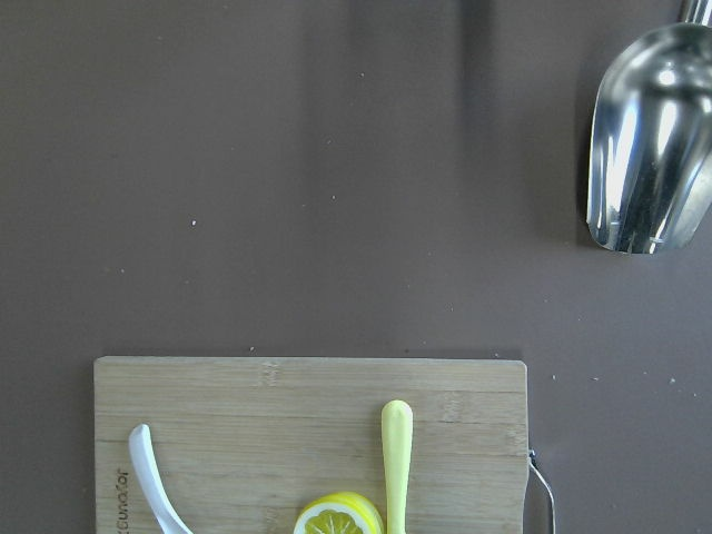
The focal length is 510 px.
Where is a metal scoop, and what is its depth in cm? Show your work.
Location: (651, 136)
Edge pixels: (649, 32), (649, 253)
Apparent size = 253 − 32 = 221 px
Actual size ≈ 14.4 cm
Depth = focal length × actual size / apparent size = 510 × 14.4 / 221 = 33.2 cm
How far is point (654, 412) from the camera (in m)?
0.36
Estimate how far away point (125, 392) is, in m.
0.40
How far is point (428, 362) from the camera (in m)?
0.37
